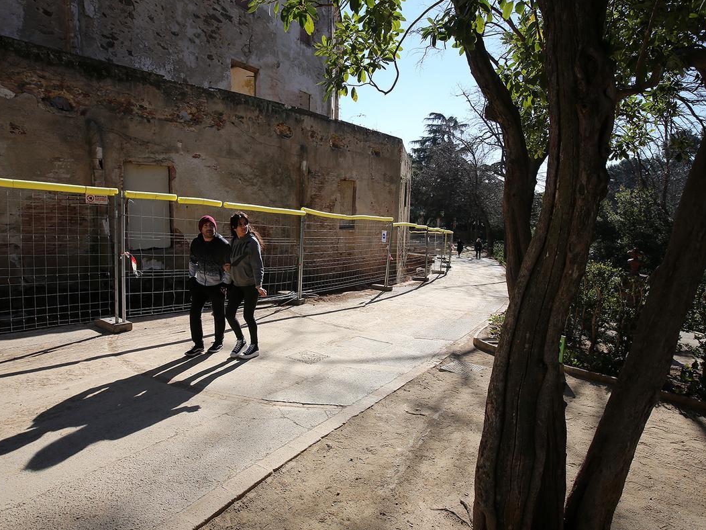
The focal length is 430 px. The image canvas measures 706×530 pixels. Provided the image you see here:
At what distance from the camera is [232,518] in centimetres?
253

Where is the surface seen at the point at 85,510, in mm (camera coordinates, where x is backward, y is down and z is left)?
(-2435, 1385, 1508)

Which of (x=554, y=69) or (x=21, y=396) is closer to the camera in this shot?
(x=554, y=69)

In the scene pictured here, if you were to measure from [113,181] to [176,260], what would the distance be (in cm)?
198

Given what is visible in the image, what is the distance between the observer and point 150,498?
2585 millimetres

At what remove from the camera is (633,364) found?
6.80ft

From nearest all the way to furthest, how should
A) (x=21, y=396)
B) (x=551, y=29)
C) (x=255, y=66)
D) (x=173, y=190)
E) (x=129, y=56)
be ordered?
(x=551, y=29)
(x=21, y=396)
(x=173, y=190)
(x=129, y=56)
(x=255, y=66)

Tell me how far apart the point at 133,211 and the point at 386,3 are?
719 cm

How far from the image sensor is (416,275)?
1456 centimetres

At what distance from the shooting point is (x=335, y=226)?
12377 millimetres

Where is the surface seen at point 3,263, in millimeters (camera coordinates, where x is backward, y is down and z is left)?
(-7603, -23, 6145)

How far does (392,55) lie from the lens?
3.88 m

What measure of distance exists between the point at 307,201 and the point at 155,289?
15.5ft

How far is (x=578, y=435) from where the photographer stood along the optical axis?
149 inches

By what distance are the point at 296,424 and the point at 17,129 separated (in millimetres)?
7751

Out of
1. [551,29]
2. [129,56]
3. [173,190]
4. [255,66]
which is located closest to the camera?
[551,29]

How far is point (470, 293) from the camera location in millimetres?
11635

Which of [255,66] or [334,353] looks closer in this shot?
[334,353]

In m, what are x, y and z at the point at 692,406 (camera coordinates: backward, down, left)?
(-4.57, 1.50, -3.59)

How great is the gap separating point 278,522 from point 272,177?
954 cm

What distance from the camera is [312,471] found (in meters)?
3.04

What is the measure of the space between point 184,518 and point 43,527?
71 cm

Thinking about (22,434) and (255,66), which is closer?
(22,434)
